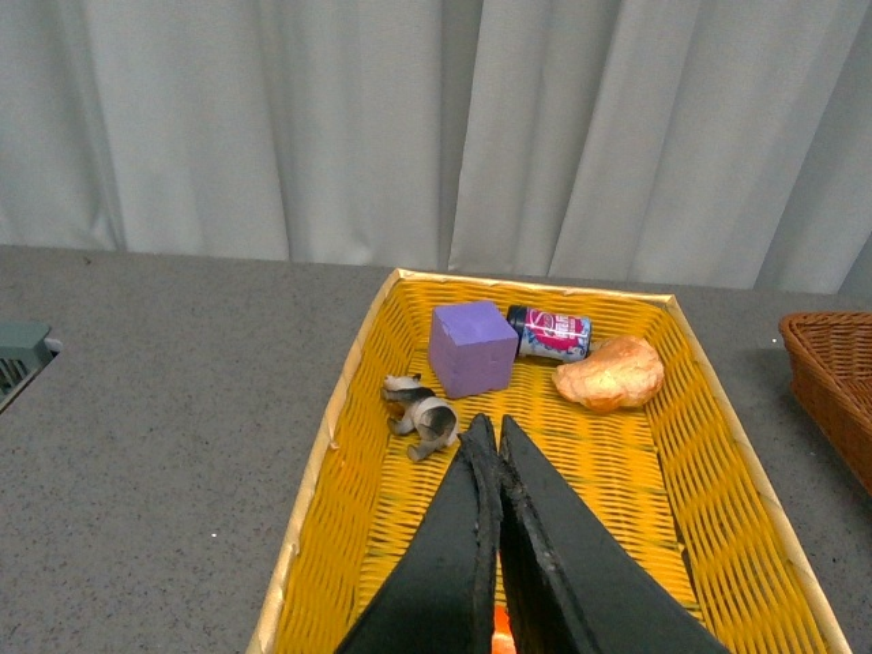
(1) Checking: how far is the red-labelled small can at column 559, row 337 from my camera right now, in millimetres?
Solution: 496 millimetres
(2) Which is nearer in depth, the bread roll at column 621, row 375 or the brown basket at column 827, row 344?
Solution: the bread roll
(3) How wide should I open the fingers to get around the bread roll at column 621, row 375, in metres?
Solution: 0.054 metres
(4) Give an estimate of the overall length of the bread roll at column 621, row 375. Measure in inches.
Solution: 3.3 inches
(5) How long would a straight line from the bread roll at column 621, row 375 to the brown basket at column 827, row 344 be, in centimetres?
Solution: 24.0 centimetres
